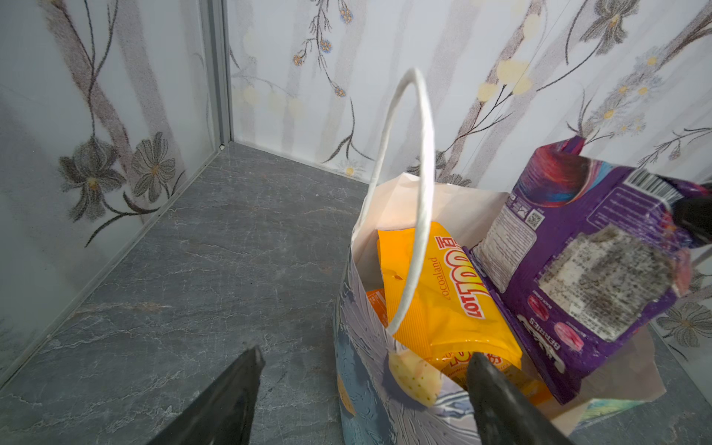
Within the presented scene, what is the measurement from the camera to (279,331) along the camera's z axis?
1.133 feet

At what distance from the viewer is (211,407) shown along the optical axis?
6.6cm

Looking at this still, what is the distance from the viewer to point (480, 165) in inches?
25.38

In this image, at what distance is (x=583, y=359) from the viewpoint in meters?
0.16

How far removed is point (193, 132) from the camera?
0.50 m

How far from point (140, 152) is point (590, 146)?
934 mm

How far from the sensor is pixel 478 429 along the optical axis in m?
0.08

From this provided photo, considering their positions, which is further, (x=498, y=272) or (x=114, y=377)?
(x=114, y=377)

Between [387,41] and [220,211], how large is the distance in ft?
1.44

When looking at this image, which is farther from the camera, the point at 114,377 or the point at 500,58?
the point at 500,58

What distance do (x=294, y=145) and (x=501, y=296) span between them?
0.56 metres

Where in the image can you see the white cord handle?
(426, 193)

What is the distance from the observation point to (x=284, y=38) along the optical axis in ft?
1.59

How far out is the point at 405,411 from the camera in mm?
127

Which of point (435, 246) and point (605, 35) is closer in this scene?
point (435, 246)

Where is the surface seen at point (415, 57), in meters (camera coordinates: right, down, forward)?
(0.104, -0.308, 0.500)

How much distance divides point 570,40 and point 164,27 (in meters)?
0.71

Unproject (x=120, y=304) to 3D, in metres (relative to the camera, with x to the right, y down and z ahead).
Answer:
(-0.305, 0.098, 0.309)
